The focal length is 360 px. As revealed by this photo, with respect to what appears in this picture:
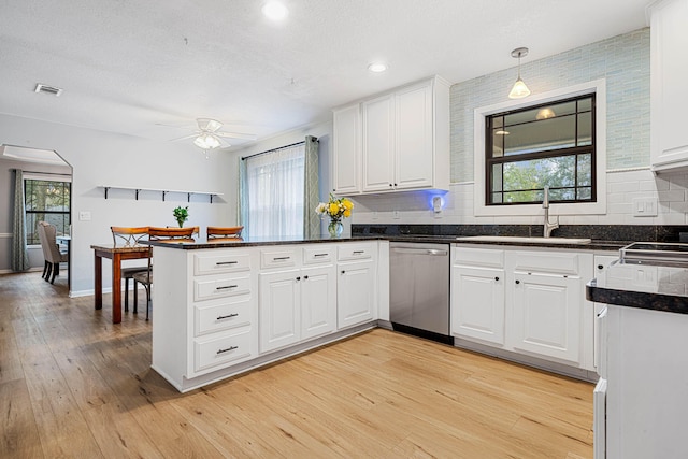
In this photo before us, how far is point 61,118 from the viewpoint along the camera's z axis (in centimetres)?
472

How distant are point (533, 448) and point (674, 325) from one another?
4.24 ft

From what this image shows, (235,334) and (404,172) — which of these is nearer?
(235,334)

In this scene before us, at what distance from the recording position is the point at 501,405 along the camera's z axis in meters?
2.02

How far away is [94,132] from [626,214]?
6.42 meters

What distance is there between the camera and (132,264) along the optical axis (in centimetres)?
563

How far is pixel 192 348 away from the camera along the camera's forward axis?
217cm

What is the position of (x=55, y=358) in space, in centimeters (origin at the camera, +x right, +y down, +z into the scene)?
(-218, 98, 270)

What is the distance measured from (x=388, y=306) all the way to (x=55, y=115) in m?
4.83

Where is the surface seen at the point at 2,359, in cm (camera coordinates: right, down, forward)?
(-254, 97, 265)

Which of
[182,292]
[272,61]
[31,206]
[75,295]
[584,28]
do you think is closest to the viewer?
[182,292]

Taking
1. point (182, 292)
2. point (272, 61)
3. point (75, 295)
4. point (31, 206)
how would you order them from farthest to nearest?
point (31, 206) > point (75, 295) > point (272, 61) > point (182, 292)

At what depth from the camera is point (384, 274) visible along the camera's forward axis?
11.4 ft

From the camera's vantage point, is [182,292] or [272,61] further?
[272,61]

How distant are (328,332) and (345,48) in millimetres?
2339

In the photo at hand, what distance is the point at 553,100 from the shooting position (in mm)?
3021

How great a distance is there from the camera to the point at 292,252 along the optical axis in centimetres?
273

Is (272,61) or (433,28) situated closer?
(433,28)

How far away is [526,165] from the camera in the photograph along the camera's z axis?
324 centimetres

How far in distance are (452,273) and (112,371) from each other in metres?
2.61

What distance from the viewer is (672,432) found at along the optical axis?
26.4 inches

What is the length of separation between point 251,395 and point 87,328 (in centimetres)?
234

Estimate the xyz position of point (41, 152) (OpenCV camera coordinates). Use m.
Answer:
(-5.69, -1.46, 6.71)
